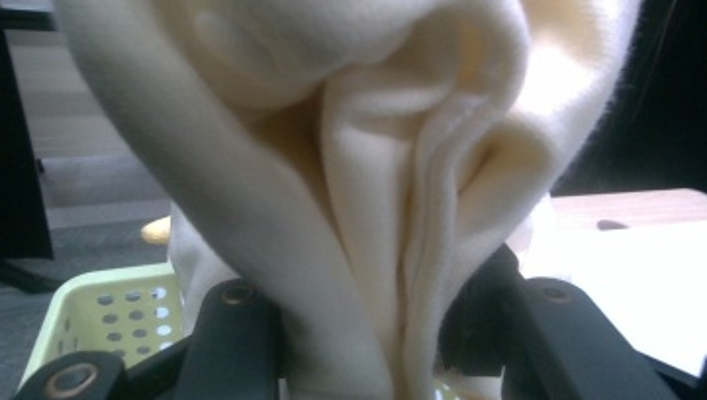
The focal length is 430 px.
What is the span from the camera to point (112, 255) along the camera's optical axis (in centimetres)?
122.2

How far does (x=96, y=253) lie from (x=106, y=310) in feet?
3.780

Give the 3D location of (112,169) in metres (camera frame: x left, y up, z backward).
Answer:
(0.935, 0.118, -1.596)

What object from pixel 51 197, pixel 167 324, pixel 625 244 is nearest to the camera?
pixel 167 324

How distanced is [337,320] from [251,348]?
1.4 centimetres

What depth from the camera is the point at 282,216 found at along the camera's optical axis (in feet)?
0.190

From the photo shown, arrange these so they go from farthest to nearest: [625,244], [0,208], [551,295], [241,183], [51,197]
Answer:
[51,197] > [0,208] > [625,244] > [551,295] > [241,183]

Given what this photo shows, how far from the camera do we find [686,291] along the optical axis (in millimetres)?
445

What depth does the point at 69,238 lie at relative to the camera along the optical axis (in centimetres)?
125.6

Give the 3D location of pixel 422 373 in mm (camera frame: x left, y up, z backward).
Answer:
(-12, -31, -76)

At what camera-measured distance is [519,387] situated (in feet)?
0.239

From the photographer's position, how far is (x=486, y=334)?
82 millimetres

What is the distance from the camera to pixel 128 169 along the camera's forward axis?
1611 millimetres

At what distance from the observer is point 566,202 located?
0.605 metres

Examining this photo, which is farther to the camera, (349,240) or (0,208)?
(0,208)

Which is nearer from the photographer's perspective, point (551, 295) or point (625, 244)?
point (551, 295)

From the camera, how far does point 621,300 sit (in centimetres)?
41.7

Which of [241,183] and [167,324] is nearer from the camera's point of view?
[241,183]

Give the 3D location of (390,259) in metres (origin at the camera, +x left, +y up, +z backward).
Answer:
(-0.006, -0.009, -0.067)

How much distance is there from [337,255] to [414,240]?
12 mm

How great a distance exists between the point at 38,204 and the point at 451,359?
1.195 m
